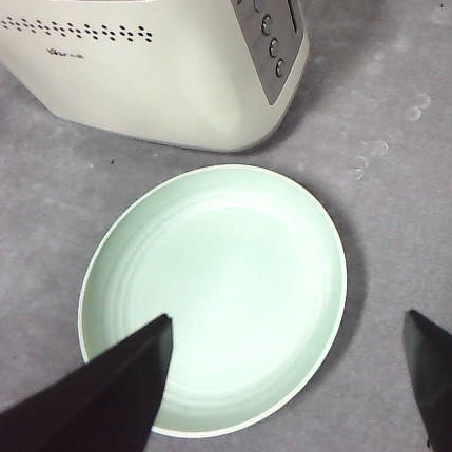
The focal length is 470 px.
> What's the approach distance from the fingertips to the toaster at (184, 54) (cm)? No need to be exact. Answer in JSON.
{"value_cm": 21}
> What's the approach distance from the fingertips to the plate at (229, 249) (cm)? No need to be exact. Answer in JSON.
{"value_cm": 24}
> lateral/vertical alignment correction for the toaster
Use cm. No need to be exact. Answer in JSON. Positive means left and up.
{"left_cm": 7, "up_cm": 6}
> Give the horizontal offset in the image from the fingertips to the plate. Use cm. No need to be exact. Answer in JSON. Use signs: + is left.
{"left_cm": 5}
